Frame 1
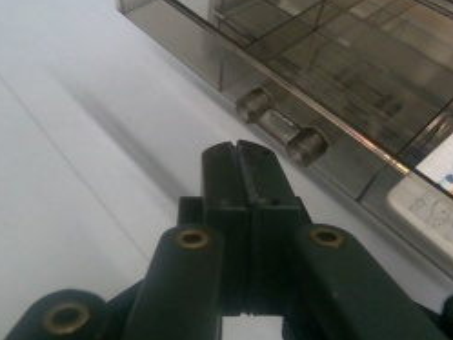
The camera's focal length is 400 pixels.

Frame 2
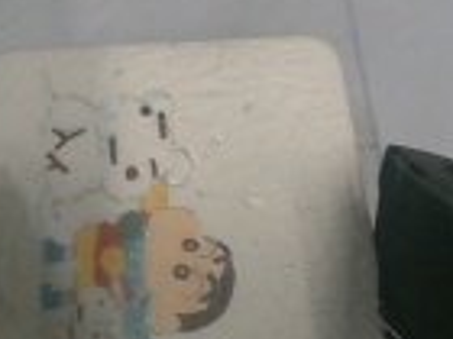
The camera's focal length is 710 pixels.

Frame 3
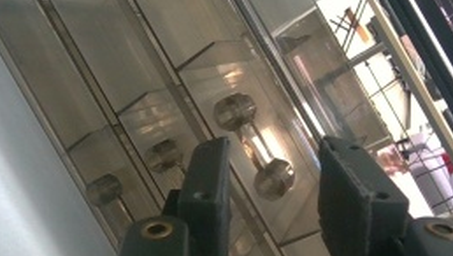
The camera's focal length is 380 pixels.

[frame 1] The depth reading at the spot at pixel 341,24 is 7.7 inches.
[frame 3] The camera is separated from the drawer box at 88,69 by 6.0 inches.
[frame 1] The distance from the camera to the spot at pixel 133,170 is 8.8 inches.
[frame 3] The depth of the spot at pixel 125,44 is 5.6 inches.
